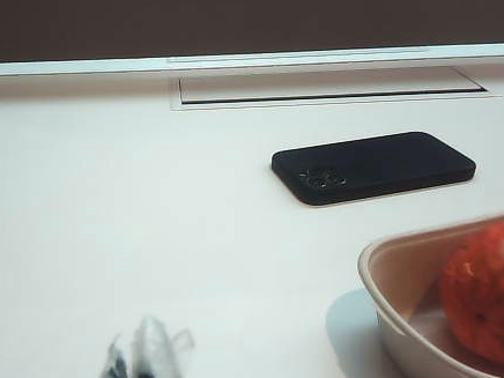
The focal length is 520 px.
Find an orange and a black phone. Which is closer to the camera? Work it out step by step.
Orange: at (496, 290), depth ≈ 25.6 cm
Black phone: at (372, 167), depth ≈ 46.1 cm
Comparison: 25.6 < 46.1
Closer to the camera: orange
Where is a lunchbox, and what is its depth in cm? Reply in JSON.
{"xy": [430, 368], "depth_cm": 24.1}
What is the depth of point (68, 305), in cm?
33.4
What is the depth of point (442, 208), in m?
0.42
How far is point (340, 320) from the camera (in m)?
0.32
